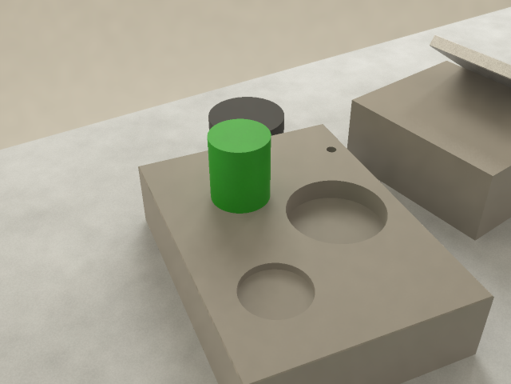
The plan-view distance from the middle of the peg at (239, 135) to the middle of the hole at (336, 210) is 5.1 centimetres.
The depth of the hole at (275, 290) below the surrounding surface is 0.4 centimetres.
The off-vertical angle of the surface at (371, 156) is 0 deg.
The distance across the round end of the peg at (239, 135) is 3.1 centimetres.
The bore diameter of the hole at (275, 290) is 3.4 centimetres.
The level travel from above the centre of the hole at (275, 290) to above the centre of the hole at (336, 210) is 6.4 centimetres.
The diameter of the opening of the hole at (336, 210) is 5.2 centimetres.
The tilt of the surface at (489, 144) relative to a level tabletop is 0 deg.
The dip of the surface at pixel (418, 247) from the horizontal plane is 0 deg.
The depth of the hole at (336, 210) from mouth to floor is 1.2 centimetres.
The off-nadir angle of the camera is 53 deg.
